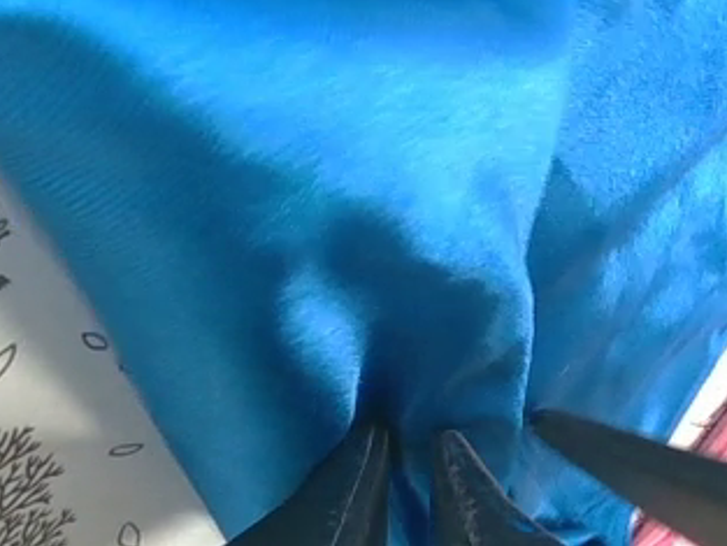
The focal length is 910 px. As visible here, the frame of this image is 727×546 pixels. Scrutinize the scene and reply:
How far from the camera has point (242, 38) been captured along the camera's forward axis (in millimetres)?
91

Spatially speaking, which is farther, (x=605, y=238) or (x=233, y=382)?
(x=605, y=238)

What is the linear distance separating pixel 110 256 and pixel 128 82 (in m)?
0.021

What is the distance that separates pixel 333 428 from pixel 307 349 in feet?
0.057

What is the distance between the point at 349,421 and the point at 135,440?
1.27 inches

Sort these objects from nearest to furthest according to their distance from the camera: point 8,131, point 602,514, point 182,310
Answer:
point 8,131, point 182,310, point 602,514

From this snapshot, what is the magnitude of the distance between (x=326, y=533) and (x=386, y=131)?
46mm

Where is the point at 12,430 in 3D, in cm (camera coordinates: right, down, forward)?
(-4.0, 1.8, 10.4)

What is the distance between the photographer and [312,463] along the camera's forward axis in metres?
0.133

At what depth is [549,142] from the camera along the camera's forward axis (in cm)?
13.4

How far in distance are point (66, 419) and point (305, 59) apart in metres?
0.050

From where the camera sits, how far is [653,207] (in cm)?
18.0

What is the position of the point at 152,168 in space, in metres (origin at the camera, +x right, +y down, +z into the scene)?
(-0.021, -0.010, 0.092)

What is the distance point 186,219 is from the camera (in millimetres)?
99

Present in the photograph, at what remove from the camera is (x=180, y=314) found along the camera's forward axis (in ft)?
0.349

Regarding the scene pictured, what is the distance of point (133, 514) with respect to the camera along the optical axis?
0.415ft

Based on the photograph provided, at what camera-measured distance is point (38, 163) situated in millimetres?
86

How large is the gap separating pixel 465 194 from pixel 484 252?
0.039ft

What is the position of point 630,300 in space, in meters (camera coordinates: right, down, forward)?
(0.059, 0.006, 0.197)

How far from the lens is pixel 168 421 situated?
0.388ft

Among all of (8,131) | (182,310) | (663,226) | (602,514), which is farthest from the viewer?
(602,514)

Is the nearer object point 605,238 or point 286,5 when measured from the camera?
point 286,5
